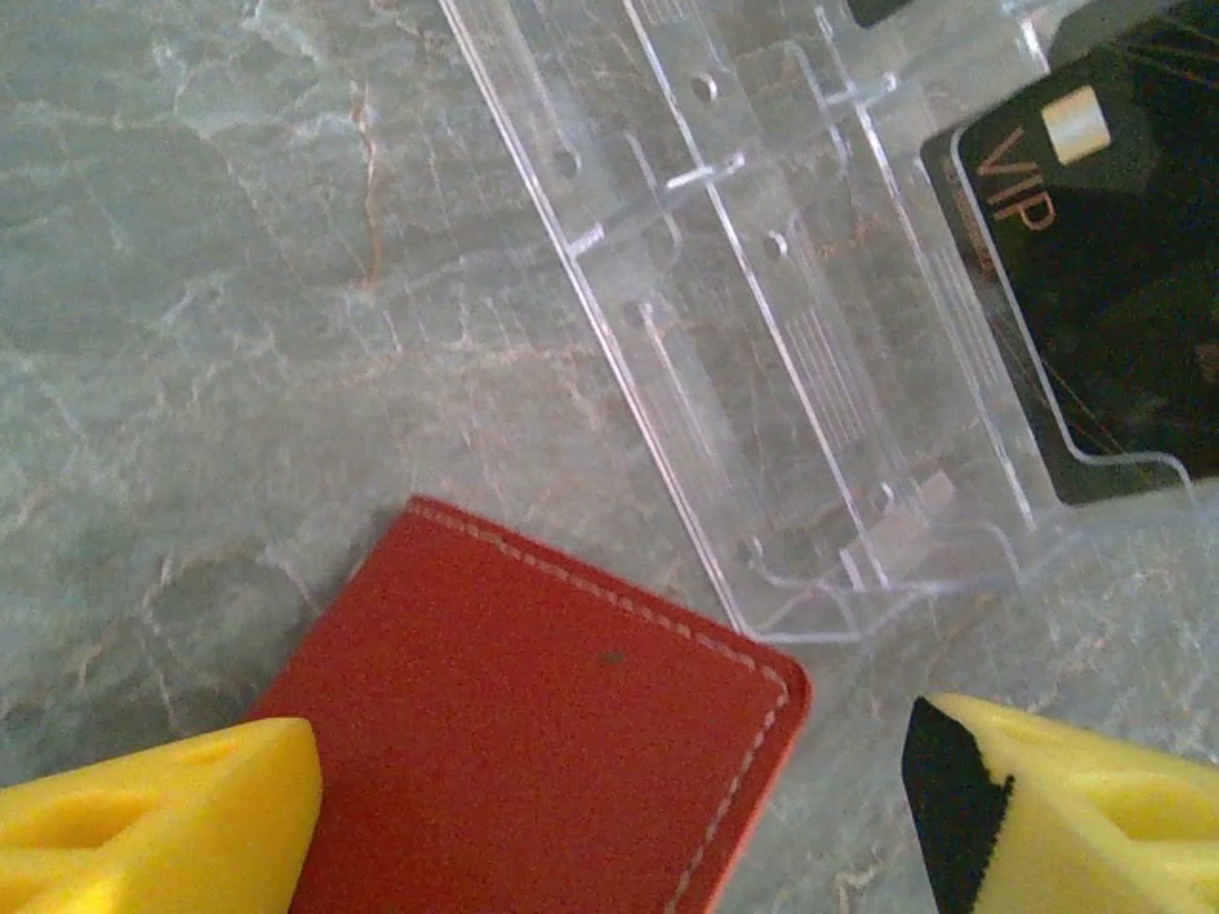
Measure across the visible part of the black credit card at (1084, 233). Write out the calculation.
Physical size: about 8.6 cm
Opposite edges: (1084, 54), (1084, 501)
Size in the image = 501 - 54 = 447 px
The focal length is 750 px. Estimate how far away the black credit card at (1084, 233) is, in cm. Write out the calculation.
Depth = focal length * physical size / size in the image = 750 * 8.6 / 447 = 14.4 cm
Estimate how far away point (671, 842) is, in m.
0.08
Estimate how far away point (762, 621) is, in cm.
18.0
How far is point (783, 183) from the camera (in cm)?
20.0
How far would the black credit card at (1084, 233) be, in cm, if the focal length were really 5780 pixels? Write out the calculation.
Depth = focal length * physical size / size in the image = 5780 * 8.6 / 447 = 111.2 cm
